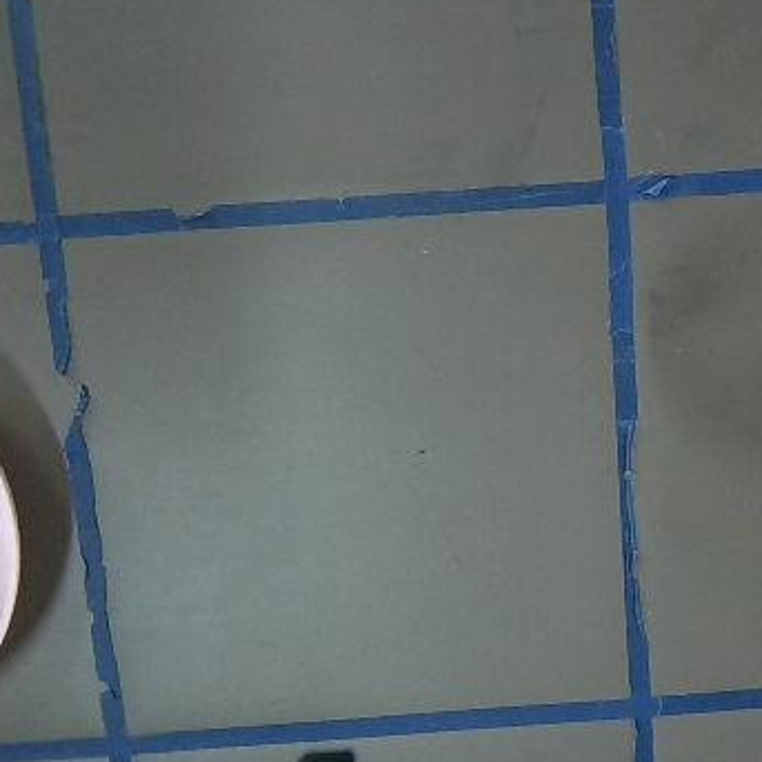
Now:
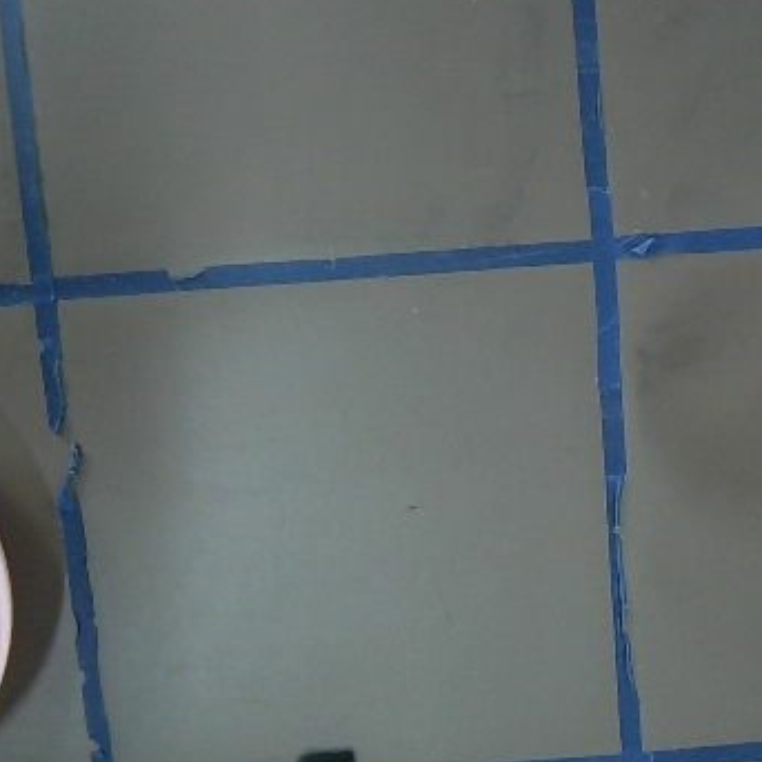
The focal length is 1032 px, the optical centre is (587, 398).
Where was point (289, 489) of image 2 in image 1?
[298, 432]
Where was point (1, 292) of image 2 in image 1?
[4, 230]
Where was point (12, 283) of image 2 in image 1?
[16, 221]
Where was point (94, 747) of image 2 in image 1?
[103, 688]
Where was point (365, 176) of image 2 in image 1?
[374, 113]
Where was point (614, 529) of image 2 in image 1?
[625, 474]
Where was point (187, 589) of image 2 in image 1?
[196, 532]
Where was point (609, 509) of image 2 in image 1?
[620, 454]
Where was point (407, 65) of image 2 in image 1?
out of view
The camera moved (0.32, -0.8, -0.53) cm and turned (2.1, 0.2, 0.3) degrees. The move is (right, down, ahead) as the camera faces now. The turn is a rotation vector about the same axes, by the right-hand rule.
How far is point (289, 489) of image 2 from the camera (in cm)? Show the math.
In image 1: (298, 432)
Lens distortion: small
With the camera's turn undone = (298, 432) rotated by (-2.1, -0.2, -0.3) degrees = (294, 472)
Parallax in y = 472 − 489 = -17 px
Pixels from centre = 472 − 398 = 74 px
Depth = (focal length × move down − pixels from centre × move ahead) / parallax = (1032 × (-0.8) − 74 × (-0.53)) / (-17) = (-825.6 − (-39.22)) / (-17) = -786.38 / (-17) = 46.3 cm
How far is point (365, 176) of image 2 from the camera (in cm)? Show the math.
In image 1: (374, 113)
Lens distortion: small
With the camera's turn undone = (374, 113) rotated by (-2.1, -0.2, -0.3) degrees = (371, 154)
Parallax in y = 154 − 176 = -22 px
Pixels from centre = 154 − 398 = -244 px
Depth = (focal length × move down − pixels from centre × move ahead) / parallax = (1032 × (-0.8) − (-244) × (-0.53)) / (-22) = (-825.6 − 129.32) / (-22) = -954.92 / (-22) = 43.4 cm
